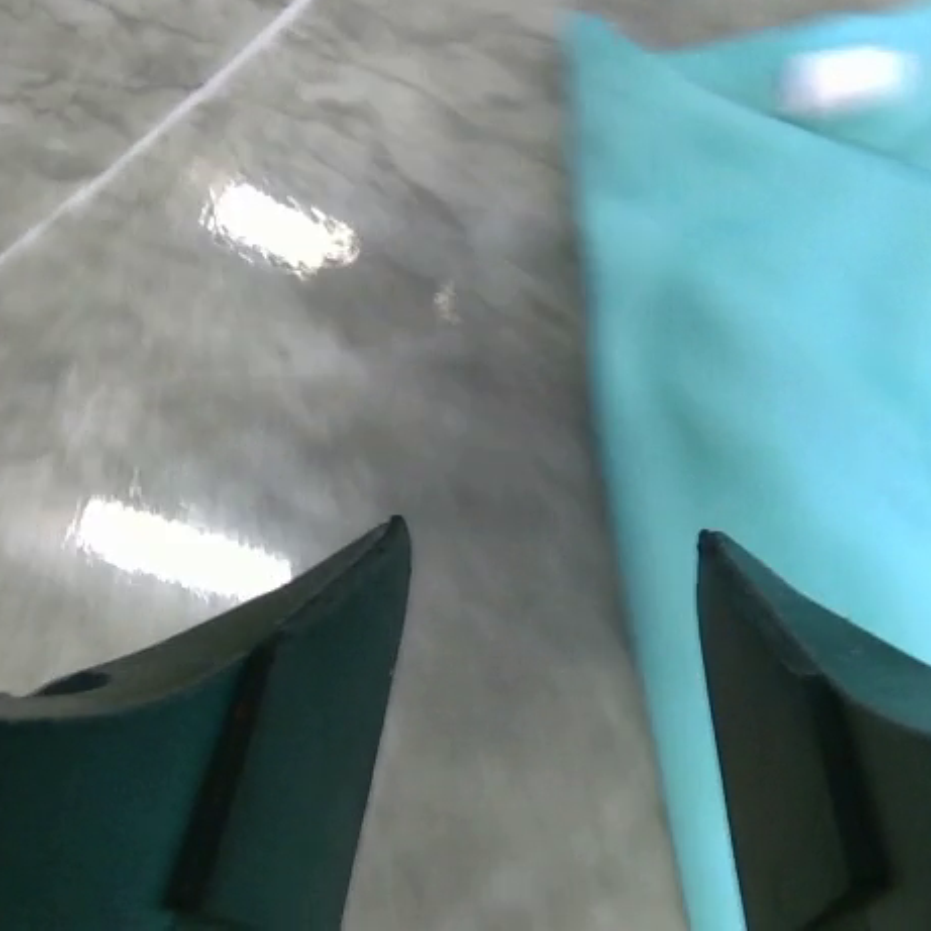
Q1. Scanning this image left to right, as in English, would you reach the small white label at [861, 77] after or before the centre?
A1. After

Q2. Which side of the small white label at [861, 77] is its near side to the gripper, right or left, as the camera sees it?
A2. Left

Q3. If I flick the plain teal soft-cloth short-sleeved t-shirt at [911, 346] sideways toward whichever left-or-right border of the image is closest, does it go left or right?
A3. Right

